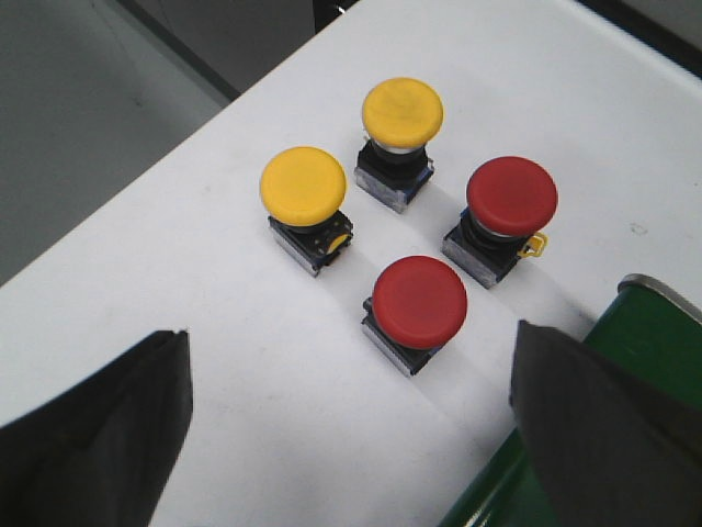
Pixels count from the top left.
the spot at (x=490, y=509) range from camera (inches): 8
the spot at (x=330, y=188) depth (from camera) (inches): 9
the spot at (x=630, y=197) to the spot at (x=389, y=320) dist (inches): 7
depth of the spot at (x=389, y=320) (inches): 8
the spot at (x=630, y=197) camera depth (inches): 12
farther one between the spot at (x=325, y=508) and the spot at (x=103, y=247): spot at (x=103, y=247)
